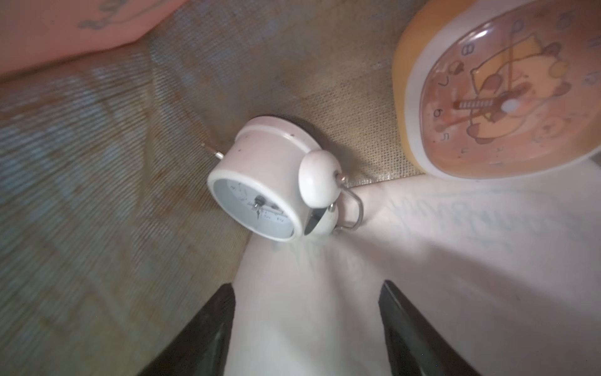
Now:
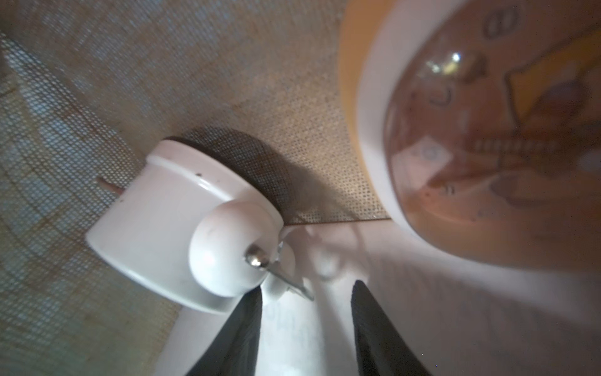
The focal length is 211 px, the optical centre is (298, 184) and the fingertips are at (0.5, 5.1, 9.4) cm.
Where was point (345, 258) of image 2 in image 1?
[374, 205]
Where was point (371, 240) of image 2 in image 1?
[392, 189]
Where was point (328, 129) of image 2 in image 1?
[365, 114]
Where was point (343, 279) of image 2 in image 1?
[375, 219]
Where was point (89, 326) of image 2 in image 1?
[191, 253]
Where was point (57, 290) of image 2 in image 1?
[171, 223]
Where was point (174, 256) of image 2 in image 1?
[285, 180]
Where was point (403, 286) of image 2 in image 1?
[417, 215]
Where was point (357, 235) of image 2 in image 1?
[381, 189]
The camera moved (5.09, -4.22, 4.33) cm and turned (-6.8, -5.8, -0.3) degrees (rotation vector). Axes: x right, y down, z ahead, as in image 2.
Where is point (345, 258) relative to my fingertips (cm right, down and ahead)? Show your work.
Match in image 1: (374, 205)
Lens distortion: small
With the camera's turn undone = (374, 205) rotated by (6.8, 5.8, 0.3) degrees = (399, 181)
Parallax in y = 181 - 258 = -77 px
Pixels from centre = 181 - 184 = -3 px
Depth = (focal length * move down - pixels from centre * move ahead) / parallax = (211 * (-4.22) - (-3) * 4.33) / (-77) = (-890.42 - (-12.99)) / (-77) = -877.43 / (-77) = 11.4 cm
Right of the camera: about 2.5 cm
Down from the camera: about 3.8 cm
Offset = (right, down, depth) - fingertips = (2.5, 3.8, 11.4) - (0.5, 5.1, 9.4) = (2.0, -1.3, 2.0) cm
Is that point where the fingertips would close? no
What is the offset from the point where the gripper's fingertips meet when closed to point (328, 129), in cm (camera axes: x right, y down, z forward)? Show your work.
Match in image 1: (365, 114)
Lens distortion: small
With the camera's turn undone = (365, 114) rotated by (6.8, 5.8, 0.3) degrees = (394, 82)
Parallax in x = 394 - 328 = 66 px
Pixels from centre = 394 - 298 = 96 px
Depth = (focal length * move right - pixels from centre * move ahead) / parallax = (211 * 5.09 - 96 * 4.33) / 66 = (1073.99 - 415.68) / 66 = 658.31 / 66 = 10.0 cm
Right of the camera: about 1.4 cm
Down from the camera: about -2.4 cm
Offset = (right, down, depth) - fingertips = (1.4, -2.4, 10.0) - (0.5, 5.1, 9.4) = (0.9, -7.5, 0.6) cm
Is that point where the fingertips would close? no
